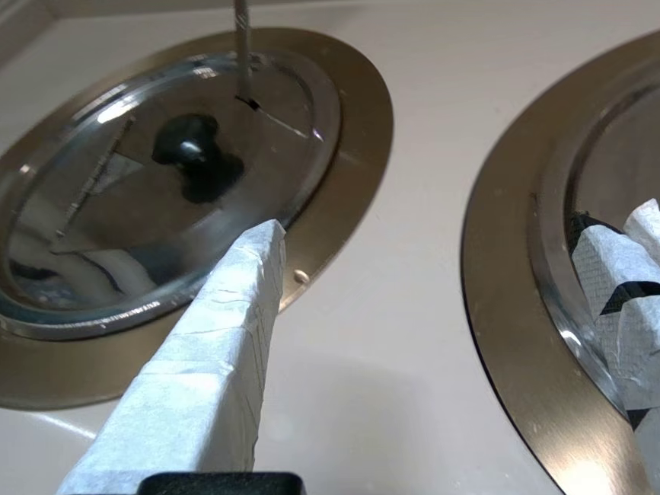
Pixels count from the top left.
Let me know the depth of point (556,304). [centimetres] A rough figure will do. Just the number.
19
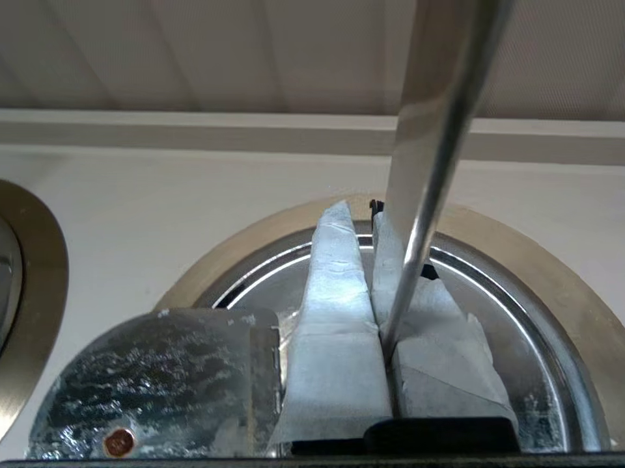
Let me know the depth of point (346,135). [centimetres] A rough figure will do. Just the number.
32
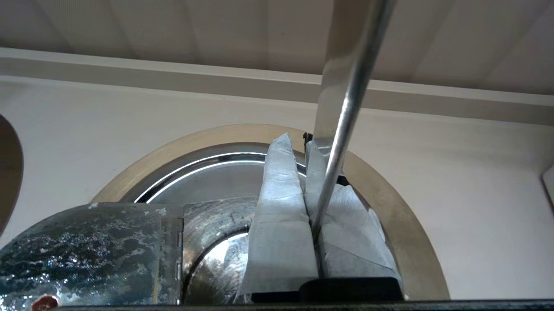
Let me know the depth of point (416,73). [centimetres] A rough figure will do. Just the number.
30
